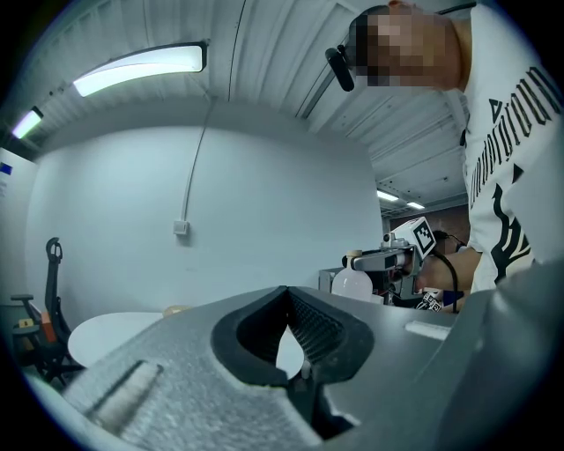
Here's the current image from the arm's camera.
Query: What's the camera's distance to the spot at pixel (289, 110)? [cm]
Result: 123.9 centimeters.
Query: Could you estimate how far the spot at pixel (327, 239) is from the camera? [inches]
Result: 45.8 inches.
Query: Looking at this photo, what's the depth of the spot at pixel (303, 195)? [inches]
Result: 45.0 inches.
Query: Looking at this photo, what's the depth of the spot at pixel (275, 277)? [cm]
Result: 94.8 centimeters.
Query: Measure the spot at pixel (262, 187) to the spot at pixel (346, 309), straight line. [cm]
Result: 103.5 centimeters.
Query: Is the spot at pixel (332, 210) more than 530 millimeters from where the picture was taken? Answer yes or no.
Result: Yes.
